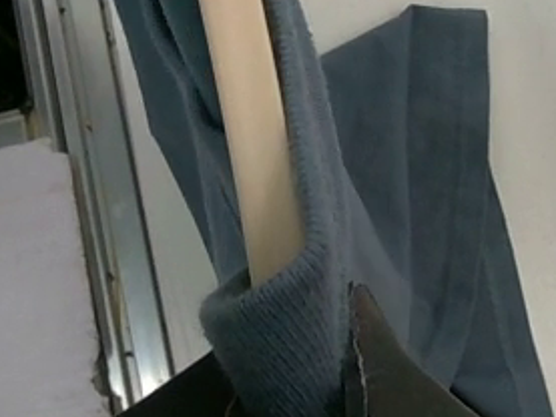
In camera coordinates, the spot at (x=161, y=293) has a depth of 51.8 centimetres.
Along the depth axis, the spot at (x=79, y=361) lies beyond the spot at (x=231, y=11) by 41.9 centimetres.
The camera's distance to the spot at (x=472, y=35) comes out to 53.0 centimetres.
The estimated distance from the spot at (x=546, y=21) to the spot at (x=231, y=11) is 49.4 centimetres.
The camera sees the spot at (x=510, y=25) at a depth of 53.6 centimetres.
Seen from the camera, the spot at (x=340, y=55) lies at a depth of 53.4 centimetres.
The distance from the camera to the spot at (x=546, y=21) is 53.4 centimetres.
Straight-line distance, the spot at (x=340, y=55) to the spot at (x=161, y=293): 19.8 centimetres.
